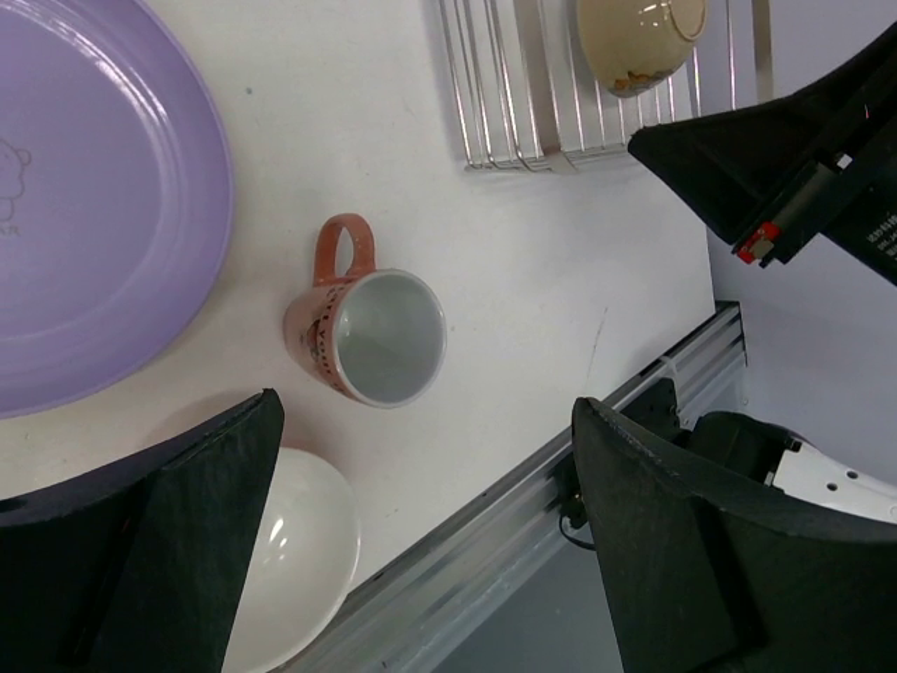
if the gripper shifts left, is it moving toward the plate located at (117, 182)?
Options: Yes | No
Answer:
Yes
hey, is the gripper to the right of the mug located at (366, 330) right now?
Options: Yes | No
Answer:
Yes
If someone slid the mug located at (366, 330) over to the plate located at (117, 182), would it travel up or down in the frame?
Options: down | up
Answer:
up
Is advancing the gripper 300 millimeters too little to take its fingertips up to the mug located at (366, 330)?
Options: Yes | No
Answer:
No
